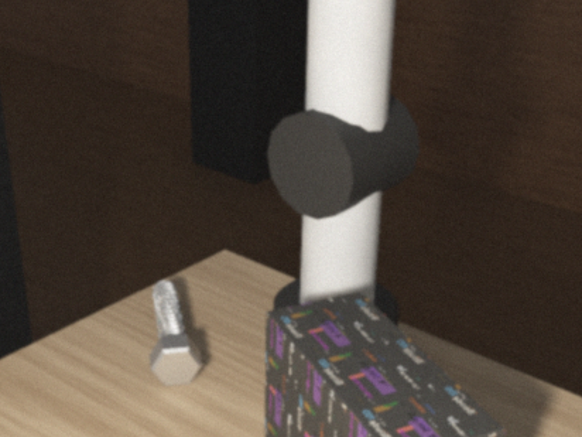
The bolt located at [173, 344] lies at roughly 64.7 centimetres from the camera.
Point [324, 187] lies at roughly 61.8 centimetres from the camera.
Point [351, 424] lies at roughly 47.5 centimetres from the camera.
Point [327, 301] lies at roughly 57.5 centimetres from the camera.
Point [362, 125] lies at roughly 61.4 centimetres from the camera.
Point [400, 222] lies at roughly 295.0 centimetres from the camera.
